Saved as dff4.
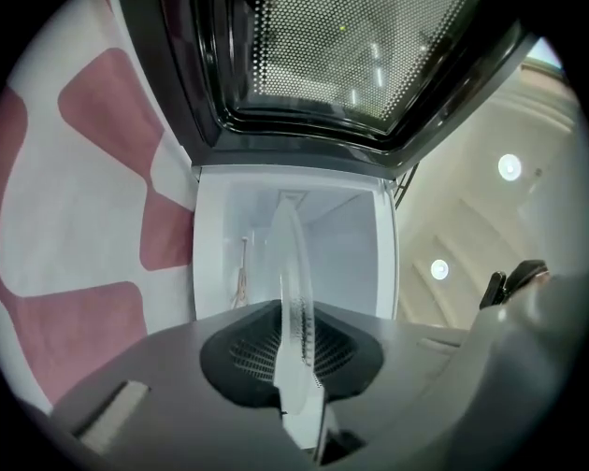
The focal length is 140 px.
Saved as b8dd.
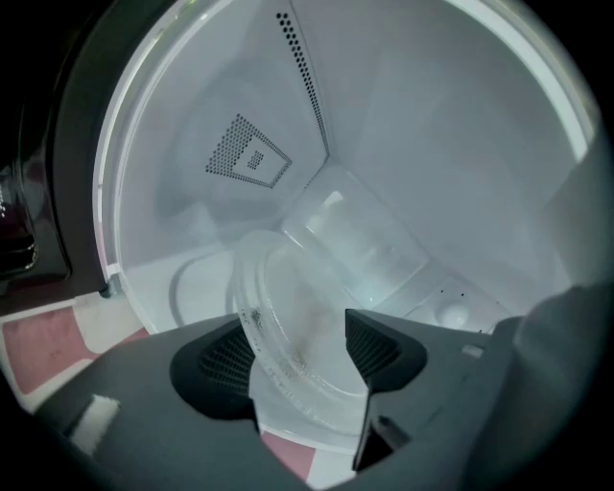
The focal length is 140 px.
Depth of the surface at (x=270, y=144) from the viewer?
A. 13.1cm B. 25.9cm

A

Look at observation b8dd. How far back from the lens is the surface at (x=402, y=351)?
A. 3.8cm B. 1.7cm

A

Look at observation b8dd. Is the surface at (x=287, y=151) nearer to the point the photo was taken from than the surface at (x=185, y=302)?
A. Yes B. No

B

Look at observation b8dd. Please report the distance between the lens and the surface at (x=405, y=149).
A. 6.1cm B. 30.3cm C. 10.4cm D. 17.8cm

C

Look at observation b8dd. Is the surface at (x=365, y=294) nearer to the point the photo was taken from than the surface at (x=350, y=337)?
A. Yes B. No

B

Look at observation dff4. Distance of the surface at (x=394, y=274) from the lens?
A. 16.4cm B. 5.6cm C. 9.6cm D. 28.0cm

A

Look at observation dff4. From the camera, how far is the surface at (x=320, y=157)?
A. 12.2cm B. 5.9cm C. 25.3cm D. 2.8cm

A

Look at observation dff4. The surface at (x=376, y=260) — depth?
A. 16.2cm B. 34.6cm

A

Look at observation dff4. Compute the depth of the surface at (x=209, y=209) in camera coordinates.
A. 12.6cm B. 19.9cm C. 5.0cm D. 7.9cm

A

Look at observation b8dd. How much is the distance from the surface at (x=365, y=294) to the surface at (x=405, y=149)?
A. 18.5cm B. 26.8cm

B

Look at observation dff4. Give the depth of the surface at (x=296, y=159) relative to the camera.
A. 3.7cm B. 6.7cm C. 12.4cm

C

